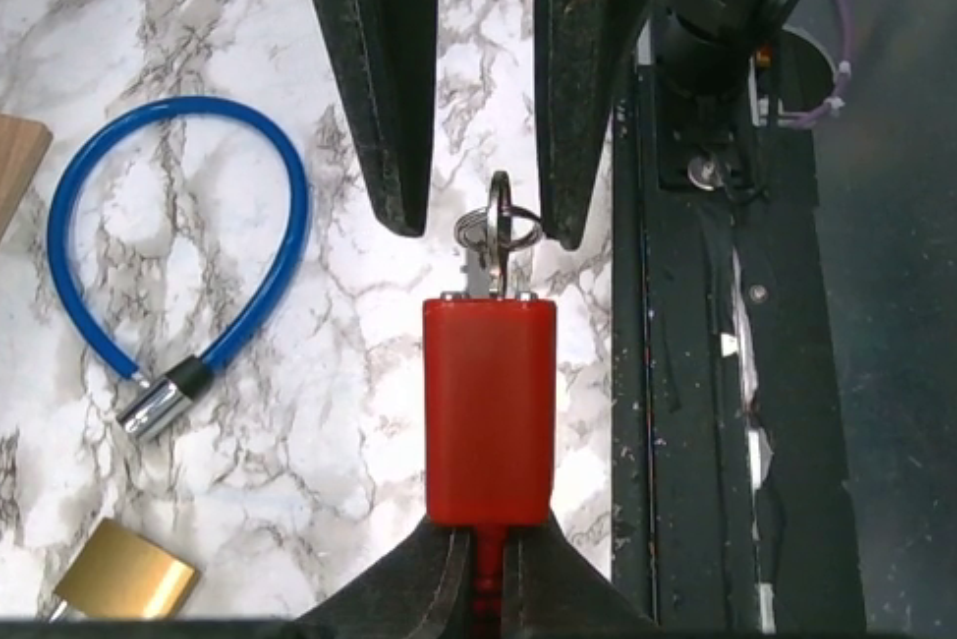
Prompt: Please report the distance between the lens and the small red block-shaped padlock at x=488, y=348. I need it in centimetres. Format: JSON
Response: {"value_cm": 10}

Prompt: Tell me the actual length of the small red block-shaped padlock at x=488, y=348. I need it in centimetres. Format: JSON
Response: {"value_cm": 3}

